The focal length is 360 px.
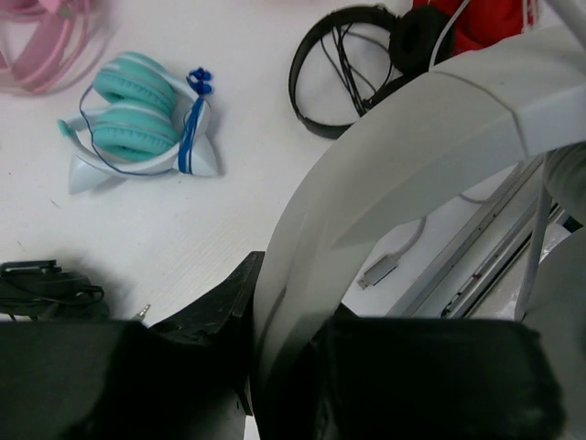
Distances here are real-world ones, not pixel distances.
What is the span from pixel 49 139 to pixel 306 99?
33.3 centimetres

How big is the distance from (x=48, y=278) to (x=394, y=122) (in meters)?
0.410

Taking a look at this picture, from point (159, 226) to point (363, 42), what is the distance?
0.336 m

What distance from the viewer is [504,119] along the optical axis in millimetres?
60

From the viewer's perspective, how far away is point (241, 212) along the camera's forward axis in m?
0.423

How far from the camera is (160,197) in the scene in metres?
0.433

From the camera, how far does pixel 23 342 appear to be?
36mm

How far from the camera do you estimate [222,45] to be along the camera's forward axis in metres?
0.461

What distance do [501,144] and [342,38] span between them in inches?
17.44

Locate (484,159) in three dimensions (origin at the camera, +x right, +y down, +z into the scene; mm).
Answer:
(34, -11, 63)

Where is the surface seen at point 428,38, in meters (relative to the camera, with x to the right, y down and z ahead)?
(0.137, -0.185, 0.358)

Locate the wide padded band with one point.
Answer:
(430,156)

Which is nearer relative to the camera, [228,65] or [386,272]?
[386,272]

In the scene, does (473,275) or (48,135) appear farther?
(48,135)

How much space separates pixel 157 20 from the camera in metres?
0.475

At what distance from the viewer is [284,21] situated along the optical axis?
460mm

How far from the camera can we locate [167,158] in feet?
1.290

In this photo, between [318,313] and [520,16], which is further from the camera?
[520,16]
